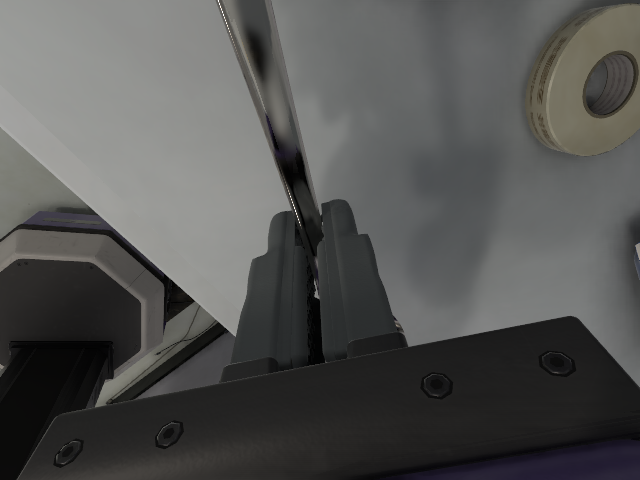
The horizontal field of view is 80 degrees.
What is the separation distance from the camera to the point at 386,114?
0.766 ft

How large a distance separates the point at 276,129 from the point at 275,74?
0.052ft

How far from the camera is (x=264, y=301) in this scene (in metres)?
0.101

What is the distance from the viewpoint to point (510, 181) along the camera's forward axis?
0.272 metres

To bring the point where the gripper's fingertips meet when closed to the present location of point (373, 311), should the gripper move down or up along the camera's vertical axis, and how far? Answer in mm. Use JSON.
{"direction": "down", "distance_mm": 18}

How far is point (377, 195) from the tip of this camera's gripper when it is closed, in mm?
111

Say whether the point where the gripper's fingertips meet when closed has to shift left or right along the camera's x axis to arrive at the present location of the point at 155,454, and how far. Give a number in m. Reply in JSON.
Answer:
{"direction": "left", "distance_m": 0.024}

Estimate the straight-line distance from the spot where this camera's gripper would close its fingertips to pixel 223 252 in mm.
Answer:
111

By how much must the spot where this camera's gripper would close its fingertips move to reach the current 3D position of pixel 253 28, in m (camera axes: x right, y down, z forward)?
(-0.017, -0.058, -0.046)

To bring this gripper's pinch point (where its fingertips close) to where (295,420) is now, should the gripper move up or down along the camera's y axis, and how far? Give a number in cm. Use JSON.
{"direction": "down", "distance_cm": 2.9}

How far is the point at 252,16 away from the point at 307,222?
0.064 metres

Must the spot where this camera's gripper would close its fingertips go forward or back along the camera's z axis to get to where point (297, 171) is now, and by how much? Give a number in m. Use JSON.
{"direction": "back", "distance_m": 0.027}

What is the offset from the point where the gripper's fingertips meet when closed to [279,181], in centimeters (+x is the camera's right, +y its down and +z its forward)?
(-2.4, -3.4, 8.2)

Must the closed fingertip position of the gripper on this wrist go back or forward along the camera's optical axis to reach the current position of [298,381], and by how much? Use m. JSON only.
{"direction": "back", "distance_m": 0.089}

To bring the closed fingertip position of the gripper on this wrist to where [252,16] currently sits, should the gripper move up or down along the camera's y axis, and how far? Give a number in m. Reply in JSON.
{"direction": "up", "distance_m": 0.060}

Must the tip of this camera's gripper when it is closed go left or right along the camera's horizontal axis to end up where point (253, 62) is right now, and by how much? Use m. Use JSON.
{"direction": "left", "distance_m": 0.018}

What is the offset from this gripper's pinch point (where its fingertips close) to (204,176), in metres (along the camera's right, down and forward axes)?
(-0.066, -0.035, 0.071)

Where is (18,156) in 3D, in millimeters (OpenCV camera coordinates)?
(-840, -233, 1071)

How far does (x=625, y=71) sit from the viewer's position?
0.794 ft
